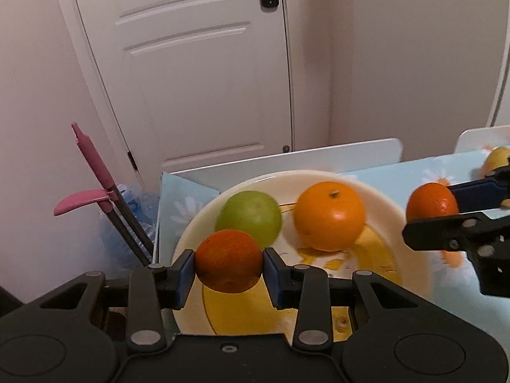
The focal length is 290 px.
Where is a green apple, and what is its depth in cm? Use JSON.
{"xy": [251, 211], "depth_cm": 22.1}
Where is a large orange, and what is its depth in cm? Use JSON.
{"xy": [329, 216], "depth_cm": 20.8}
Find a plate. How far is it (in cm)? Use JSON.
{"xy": [380, 249], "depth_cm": 22.2}
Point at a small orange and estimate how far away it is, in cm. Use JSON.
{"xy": [431, 199], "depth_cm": 13.1}
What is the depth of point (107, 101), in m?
1.094
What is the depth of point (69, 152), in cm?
87.6
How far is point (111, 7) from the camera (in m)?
0.842
